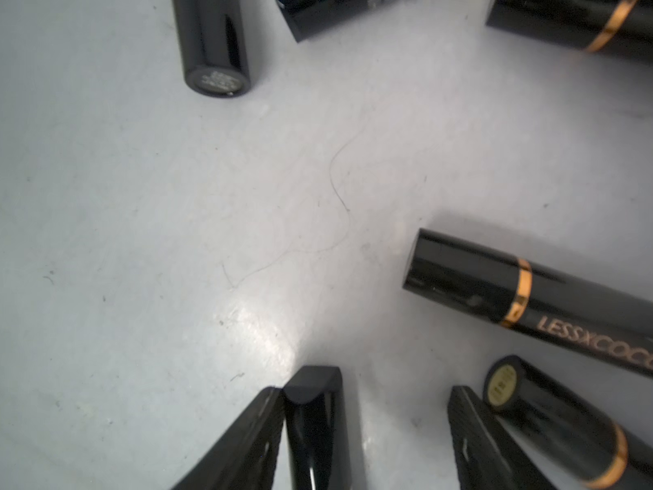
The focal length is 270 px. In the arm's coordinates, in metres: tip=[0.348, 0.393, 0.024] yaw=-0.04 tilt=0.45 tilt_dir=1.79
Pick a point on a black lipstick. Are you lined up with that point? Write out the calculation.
Black lipstick: at (318, 419)
Where the gripper would land: (368, 394)
Gap right in the image ≈ -0.013 m
Gap up in the image ≈ 0.000 m
Image right, in the arm's axes = (cos(yaw), sin(yaw)) = (cos(-0.04), sin(-0.04)) = (0.999, -0.040)
Image up, in the arm's axes = (-sin(yaw), cos(yaw)) = (0.040, 0.999)
Move = gap right × image right + gap up × image up = -0.013 × (0.999, -0.040) + 0.000 × (0.040, 0.999) = (-0.013, 0.001) m
Goal = tip + move = (0.348, 0.393) + (-0.013, 0.001) = (0.335, 0.394) m
Distance to move = √((-0.013)² + 0.001²) = 0.013 m
Lined up (within 0.02 m)? 0.013 < 0.02, so yes
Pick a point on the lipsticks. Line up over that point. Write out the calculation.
Lipsticks: at (557, 309)
Where the gripper would land: (368, 394)
Gap right in the image ≈ 0.053 m
Gap up in the image ≈ 0.036 m
Image right, in the arm's axes = (cos(yaw), sin(yaw)) = (cos(-0.04), sin(-0.04)) = (0.999, -0.040)
Image up, in the arm's axes = (-sin(yaw), cos(yaw)) = (0.040, 0.999)
Move = gap right × image right + gap up × image up = 0.053 × (0.999, -0.040) + 0.036 × (0.040, 0.999) = (0.054, 0.034) m
Goal = tip + move = (0.348, 0.393) + (0.054, 0.034) = (0.402, 0.427) m
Distance to move = √(0.054² + 0.034²) = 0.064 m
Lined up to begin with (within 0.02 m)? 0.064 ≥ 0.02, so no
